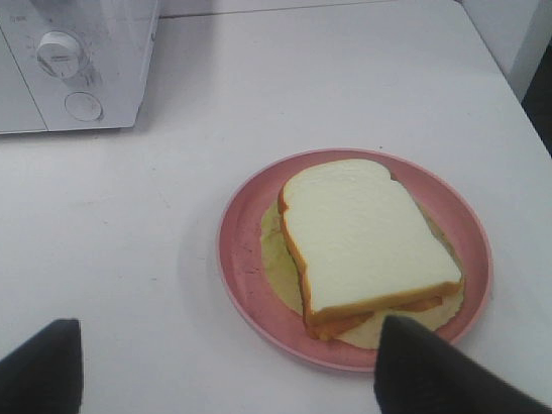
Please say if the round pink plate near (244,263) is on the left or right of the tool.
right
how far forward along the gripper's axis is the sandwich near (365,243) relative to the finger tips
237 millimeters
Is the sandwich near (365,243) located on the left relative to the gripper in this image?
no
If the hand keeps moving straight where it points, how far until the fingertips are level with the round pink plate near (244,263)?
278 millimeters
